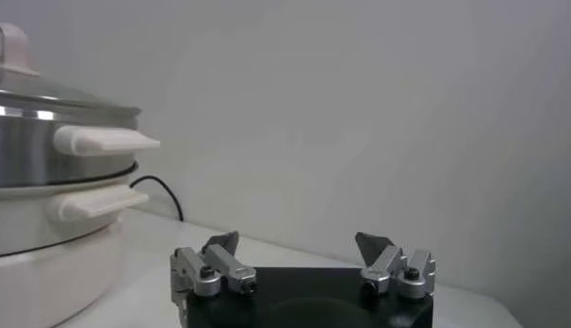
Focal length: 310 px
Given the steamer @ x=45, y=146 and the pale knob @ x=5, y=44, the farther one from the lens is the pale knob.
